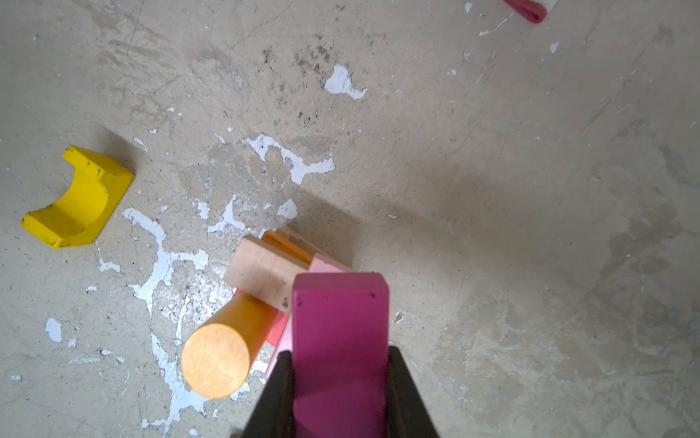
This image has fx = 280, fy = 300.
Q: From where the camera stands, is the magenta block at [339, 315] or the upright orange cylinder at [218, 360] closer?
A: The magenta block.
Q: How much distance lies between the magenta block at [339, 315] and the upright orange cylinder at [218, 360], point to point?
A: 6.9 centimeters.
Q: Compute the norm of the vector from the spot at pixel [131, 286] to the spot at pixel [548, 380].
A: 31.8 centimeters.
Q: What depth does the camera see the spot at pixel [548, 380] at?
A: 22.1 centimeters.
